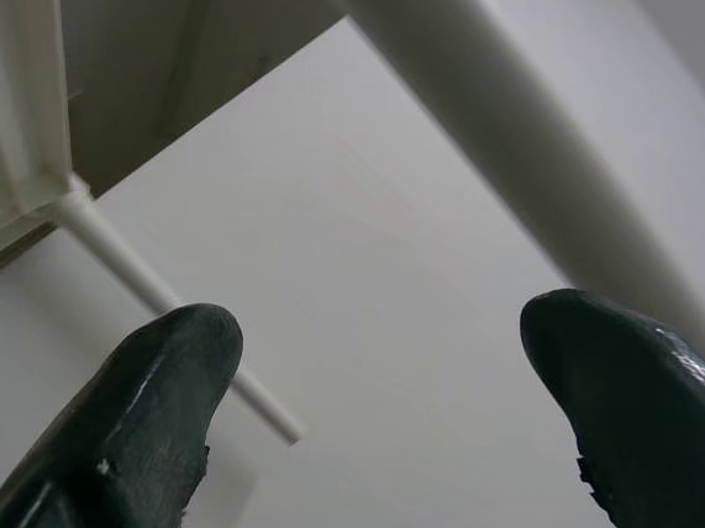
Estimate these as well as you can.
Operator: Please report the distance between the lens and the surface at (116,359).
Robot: around 7.1 cm
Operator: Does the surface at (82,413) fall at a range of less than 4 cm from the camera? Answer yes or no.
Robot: no
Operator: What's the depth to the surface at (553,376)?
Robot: around 9.3 cm
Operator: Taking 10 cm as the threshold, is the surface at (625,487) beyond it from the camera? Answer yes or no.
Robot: no
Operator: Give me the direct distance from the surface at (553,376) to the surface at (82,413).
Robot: around 7.8 cm
